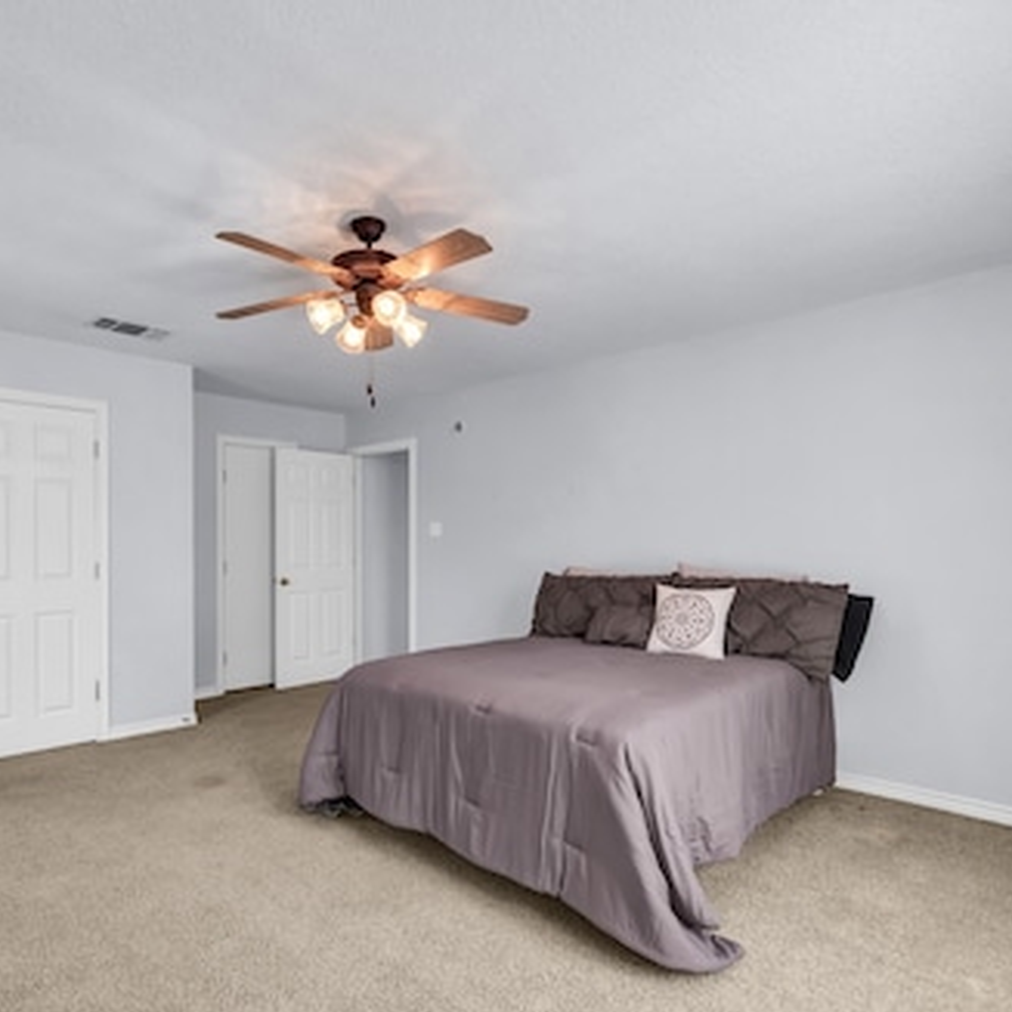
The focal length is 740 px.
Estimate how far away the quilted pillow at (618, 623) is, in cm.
376.8
